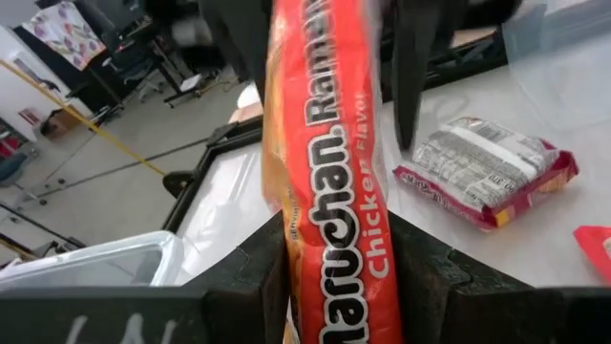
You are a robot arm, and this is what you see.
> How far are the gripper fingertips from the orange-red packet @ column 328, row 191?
Around 36 mm, I'd say.
